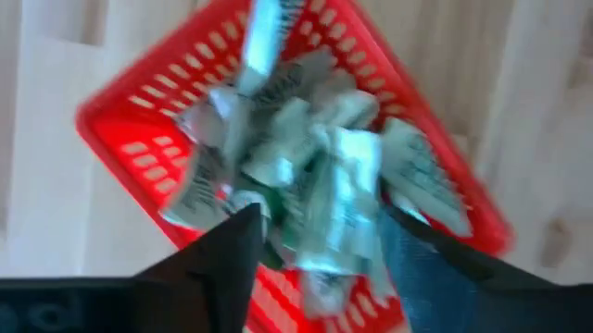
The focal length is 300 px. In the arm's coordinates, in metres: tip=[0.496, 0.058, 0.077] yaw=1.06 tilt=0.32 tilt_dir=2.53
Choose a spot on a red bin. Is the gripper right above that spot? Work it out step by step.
Red bin: at (105, 129)
Spot straight below the gripper: (322, 214)
Error right in the image ≈ -0.086 m
Error up in the image ≈ 0.035 m
Image right, in the arm's axes = (cos(yaw), sin(yaw)) = (cos(1.06), sin(1.06)) = (0.489, 0.872)
Image up, in the arm's axes = (-sin(yaw), cos(yaw)) = (-0.872, 0.489)
Move = error right × image right + error up × image up = -0.086 × (0.489, 0.872) + 0.035 × (-0.872, 0.489) = (-0.073, -0.058) m
Goal = tip + move = (0.496, 0.058) + (-0.073, -0.058) = (0.423, 0.000) m
Length of the move = √((-0.073)² + (-0.058)²) = 0.093 m
Lined up (within 0.02 m)? 0.093 ≥ 0.02, so no
